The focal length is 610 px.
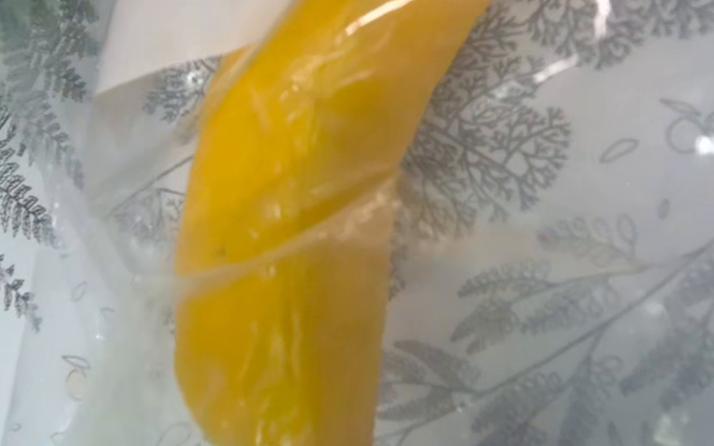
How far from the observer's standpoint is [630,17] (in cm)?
10.6

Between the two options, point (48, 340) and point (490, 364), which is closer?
point (490, 364)

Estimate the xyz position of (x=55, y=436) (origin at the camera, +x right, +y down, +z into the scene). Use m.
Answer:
(-0.078, 0.051, 0.160)

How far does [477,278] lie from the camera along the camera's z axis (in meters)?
0.12

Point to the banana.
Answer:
[323, 96]

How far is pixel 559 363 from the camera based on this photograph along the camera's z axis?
0.366 feet

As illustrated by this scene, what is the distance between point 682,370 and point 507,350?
0.03 m

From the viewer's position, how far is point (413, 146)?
12.2 centimetres

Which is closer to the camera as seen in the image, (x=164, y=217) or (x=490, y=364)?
(x=490, y=364)

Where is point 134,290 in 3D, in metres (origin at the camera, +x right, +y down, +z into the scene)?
(-0.054, 0.015, 0.150)

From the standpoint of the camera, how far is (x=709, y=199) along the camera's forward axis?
4.01 inches

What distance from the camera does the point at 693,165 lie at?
0.337ft

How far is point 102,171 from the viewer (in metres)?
0.15

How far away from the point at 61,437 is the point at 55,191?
59mm

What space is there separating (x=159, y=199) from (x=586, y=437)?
0.10 m

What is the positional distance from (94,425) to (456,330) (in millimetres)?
96

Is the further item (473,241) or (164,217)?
(164,217)

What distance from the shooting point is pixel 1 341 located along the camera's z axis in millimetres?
168
